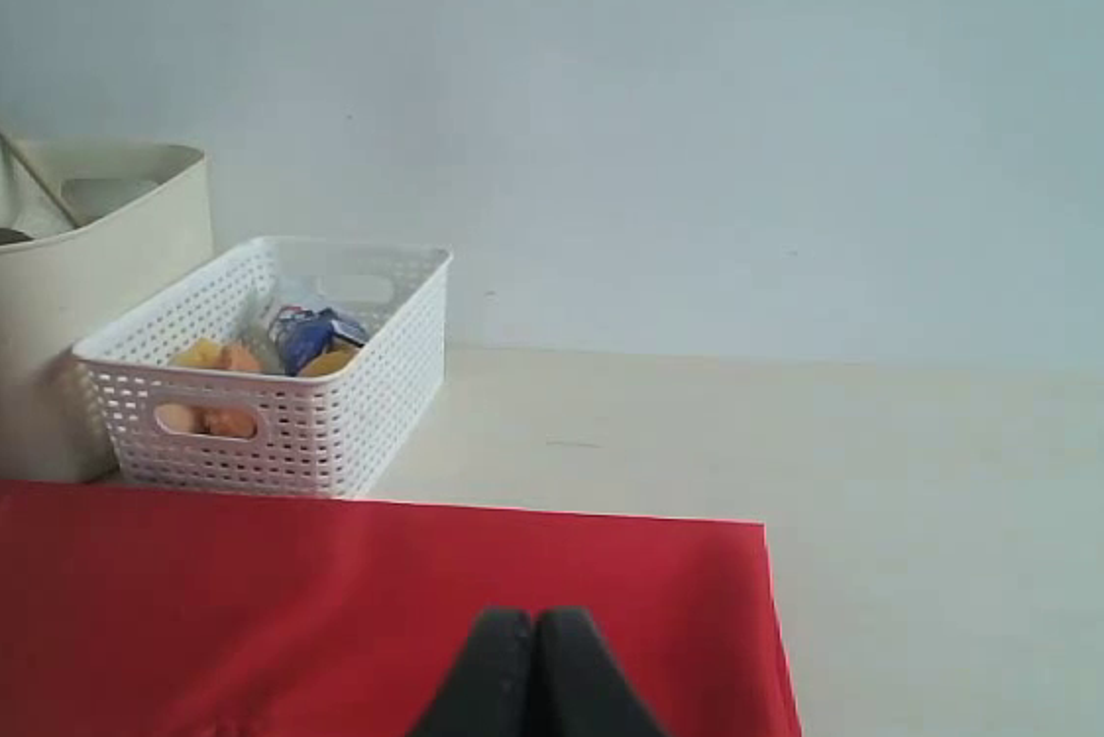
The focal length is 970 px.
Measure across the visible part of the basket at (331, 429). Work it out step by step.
Physical size ~ 22.5 cm
Edges: (75, 353), (442, 376)
Apparent size = sqrt((442 - 75)**2 + (376 - 353)**2) = 368 px
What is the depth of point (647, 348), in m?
0.705
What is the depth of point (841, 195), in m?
0.630
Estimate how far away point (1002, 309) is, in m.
0.653
